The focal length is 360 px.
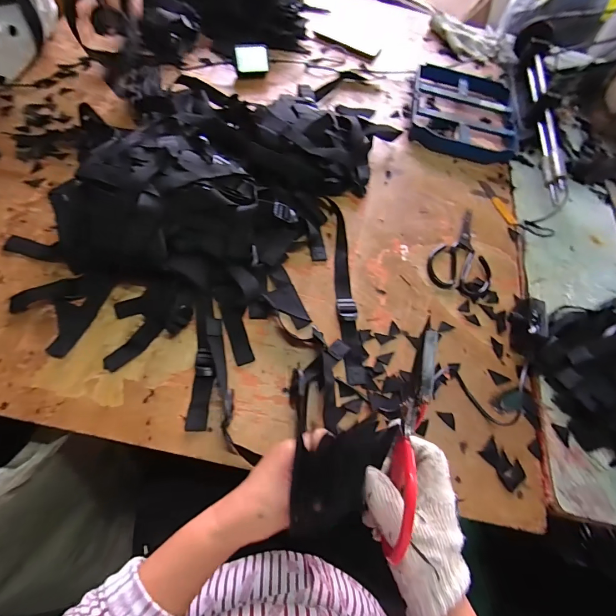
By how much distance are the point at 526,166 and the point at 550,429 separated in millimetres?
517

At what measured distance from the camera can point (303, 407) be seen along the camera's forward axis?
462 mm

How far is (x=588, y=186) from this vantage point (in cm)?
71.2

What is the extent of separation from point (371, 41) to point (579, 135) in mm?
524

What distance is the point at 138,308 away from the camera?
491 millimetres

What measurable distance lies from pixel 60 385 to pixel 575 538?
1134 mm

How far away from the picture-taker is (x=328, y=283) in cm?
56.2

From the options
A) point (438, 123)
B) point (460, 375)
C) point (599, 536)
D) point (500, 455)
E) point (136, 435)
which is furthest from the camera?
point (599, 536)

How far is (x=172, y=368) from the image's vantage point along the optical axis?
0.47 m

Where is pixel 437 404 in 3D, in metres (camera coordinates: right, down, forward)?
(0.177, 0.133, 0.496)

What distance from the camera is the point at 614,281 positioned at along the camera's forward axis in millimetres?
590

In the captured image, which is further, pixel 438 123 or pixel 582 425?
pixel 438 123

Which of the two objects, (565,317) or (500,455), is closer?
(500,455)

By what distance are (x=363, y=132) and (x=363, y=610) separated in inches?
28.09

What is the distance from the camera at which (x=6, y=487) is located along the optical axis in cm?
39.6

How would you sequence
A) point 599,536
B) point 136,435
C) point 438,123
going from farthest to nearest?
point 599,536 → point 438,123 → point 136,435

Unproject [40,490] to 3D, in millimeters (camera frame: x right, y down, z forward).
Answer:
(-357, 244, 483)

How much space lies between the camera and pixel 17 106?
646 mm

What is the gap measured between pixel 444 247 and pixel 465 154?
0.778 feet

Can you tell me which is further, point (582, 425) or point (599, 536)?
point (599, 536)

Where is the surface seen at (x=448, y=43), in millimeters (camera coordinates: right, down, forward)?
(346, -650, 888)

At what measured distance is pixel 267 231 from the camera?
55.4 centimetres

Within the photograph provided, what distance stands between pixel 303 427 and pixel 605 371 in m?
0.41
